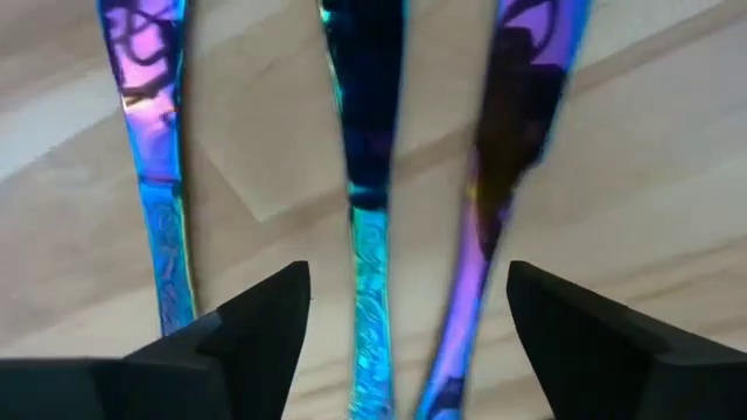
Along its own axes, the gripper should go toward the iridescent blue knife at (x=362, y=22) by 1 cm left and 7 cm up.
The iridescent blue knife at (x=362, y=22) has a depth from the camera of 8 cm.
